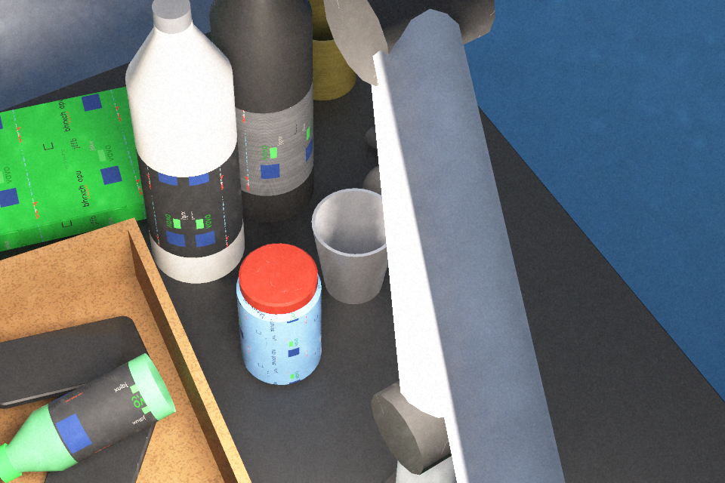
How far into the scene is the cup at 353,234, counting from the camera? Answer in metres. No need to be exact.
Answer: about 1.4 m
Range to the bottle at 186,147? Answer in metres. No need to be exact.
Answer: about 1.2 m
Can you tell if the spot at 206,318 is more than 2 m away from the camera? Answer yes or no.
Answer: no
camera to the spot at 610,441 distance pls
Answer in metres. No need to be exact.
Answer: about 1.3 m
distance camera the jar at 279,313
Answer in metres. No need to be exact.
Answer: about 1.2 m
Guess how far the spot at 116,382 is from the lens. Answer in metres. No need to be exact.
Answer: about 1.2 m
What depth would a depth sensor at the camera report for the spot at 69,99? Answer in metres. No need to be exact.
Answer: about 1.5 m
